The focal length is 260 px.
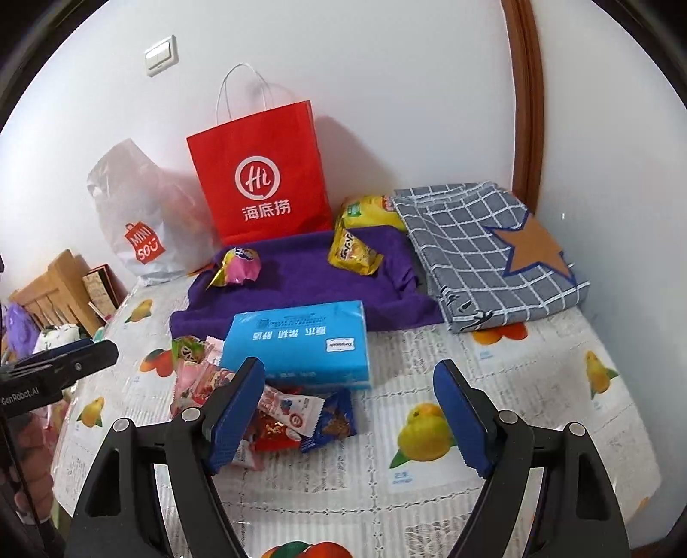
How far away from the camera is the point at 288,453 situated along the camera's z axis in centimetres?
21.8

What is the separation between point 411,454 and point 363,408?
0.069 meters

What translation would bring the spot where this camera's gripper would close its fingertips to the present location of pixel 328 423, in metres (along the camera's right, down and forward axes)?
(-0.020, 0.087, 0.099)

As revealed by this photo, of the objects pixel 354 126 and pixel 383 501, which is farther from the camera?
pixel 354 126

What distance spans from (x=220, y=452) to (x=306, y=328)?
200 mm

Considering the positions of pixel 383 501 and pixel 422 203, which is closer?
pixel 383 501

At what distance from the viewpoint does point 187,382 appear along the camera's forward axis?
0.234 meters

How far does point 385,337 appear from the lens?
0.319 metres

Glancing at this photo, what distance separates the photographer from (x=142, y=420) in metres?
0.242

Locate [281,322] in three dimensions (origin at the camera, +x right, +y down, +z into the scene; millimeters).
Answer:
(-72, 32, 273)

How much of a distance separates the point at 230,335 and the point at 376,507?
0.228 meters

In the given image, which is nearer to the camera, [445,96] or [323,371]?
[323,371]

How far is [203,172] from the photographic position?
0.393 m

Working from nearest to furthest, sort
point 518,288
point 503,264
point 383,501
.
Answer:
1. point 383,501
2. point 518,288
3. point 503,264

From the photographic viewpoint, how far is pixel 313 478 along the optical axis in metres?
0.196

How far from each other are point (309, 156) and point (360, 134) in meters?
0.159

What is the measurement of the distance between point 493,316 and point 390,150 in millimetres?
404

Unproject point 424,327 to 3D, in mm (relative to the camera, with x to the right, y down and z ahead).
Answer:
(94, 44, 322)

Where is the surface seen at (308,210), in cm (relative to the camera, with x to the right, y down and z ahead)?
(-7.2, -14.8, 45.9)

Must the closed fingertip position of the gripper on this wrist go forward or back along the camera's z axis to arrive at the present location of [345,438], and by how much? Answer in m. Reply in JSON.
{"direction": "forward", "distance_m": 0.098}

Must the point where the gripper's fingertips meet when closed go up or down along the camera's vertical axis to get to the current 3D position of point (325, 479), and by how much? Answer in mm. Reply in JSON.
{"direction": "down", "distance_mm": 132}

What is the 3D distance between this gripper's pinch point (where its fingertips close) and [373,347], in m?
0.184

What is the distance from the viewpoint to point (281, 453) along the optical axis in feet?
0.714

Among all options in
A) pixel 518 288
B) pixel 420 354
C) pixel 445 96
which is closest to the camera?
pixel 420 354

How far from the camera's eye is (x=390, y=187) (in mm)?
550

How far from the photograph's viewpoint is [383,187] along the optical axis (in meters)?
0.551

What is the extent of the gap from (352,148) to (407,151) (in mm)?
119
